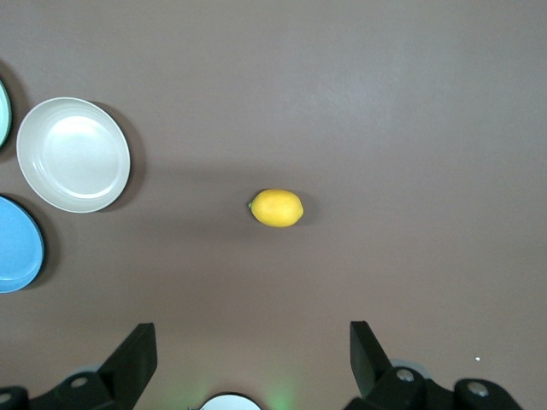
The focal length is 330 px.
Q1. Depth estimate for the surface at 374,123, please. Use cm.
A1. approx. 55.3 centimetres

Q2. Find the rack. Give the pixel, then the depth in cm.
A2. No rack in view, so I can't say.

Q3. What is the distance between the camera and the surface at 383,302? Use cm.
A3. approx. 62.7 centimetres

